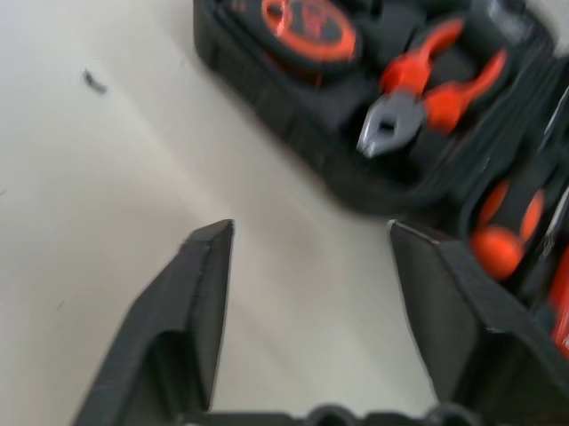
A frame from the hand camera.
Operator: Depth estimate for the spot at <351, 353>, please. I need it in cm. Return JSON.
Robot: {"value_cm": 12.2}
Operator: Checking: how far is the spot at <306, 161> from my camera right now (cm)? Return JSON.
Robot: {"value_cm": 15.0}
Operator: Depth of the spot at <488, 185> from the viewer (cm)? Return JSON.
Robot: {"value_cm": 15.4}
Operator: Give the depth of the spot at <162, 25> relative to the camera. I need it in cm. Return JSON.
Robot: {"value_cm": 15.9}
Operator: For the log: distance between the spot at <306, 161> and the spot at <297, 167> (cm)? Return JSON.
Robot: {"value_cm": 0.5}
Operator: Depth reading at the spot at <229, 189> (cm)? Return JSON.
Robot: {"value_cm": 13.7}
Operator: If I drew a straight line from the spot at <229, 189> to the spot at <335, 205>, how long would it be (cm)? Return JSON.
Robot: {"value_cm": 4.5}
